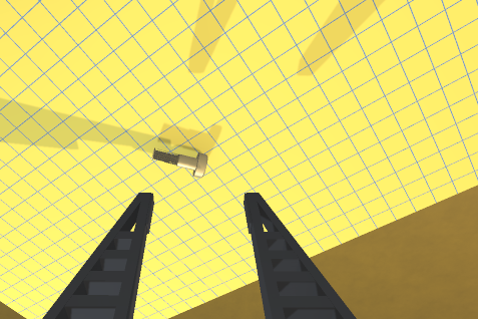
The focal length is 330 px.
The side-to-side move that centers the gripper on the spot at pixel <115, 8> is 0.033m to the left.
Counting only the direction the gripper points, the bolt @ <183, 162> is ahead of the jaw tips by 0.022m.
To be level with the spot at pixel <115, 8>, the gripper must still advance 0.033m.
